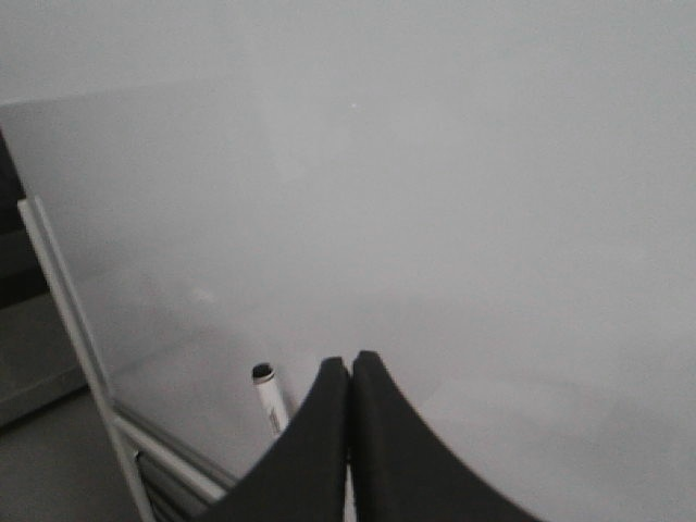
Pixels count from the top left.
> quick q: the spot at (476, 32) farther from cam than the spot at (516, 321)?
Nope.
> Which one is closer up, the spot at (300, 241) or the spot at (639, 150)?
The spot at (639, 150).
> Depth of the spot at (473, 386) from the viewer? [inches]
About 10.5 in.
